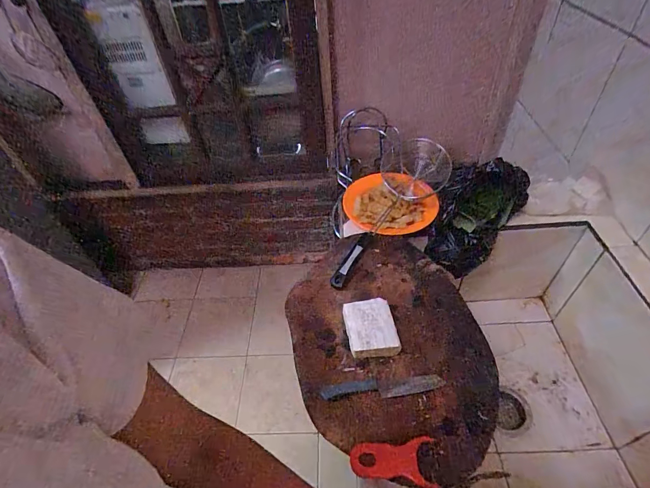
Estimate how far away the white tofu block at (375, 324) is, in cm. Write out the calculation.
Opposite edges: (366, 299), (377, 357)
True size ≈ 9.7 cm
Size in the image = √((377 − 366)² + (357 − 299)²) = 59 px
Focal length ≈ 360 px
Depth = focal length × true size / size in the image = 360 × 9.7 / 59 = 59.2 cm
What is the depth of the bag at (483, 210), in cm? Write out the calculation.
Opposite edges: (507, 161), (436, 263)
True size ≈ 27.2 cm
Size in the image = √((507 − 436)² + (263 − 161)²) = 124 px
Depth = focal length × true size / size in the image = 360 × 27.2 / 124 = 79.0 cm
